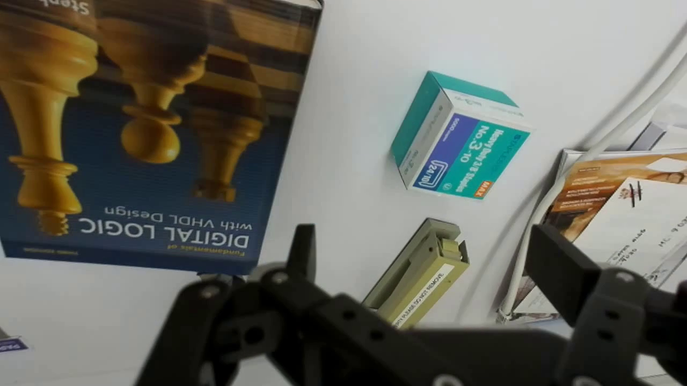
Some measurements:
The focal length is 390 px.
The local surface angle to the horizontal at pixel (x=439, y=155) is 1 degree.
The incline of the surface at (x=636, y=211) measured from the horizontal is 3 degrees.
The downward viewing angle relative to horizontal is 48 degrees.
